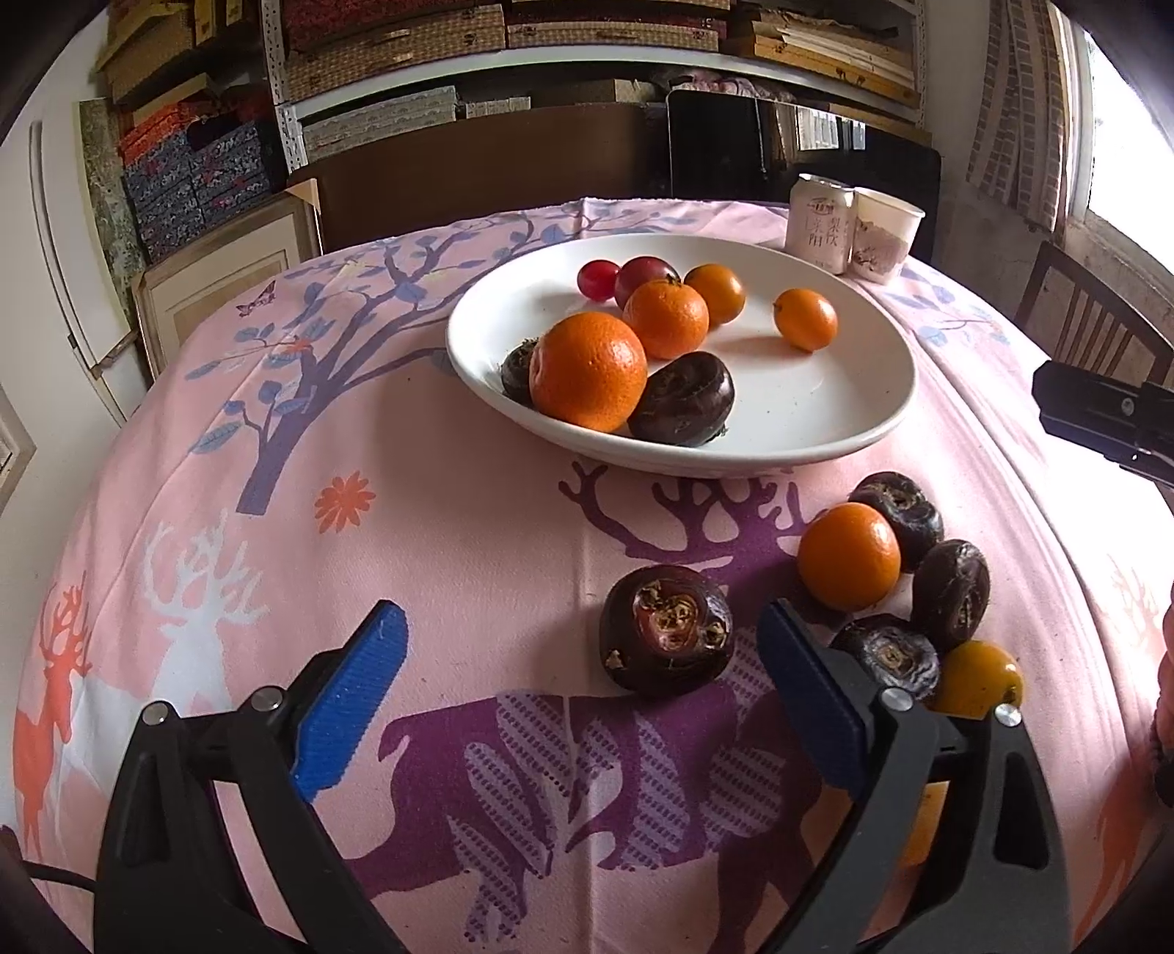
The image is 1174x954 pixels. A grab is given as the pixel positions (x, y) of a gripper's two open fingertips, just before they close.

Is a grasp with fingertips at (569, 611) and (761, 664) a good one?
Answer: Yes

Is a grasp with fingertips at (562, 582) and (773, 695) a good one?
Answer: Yes

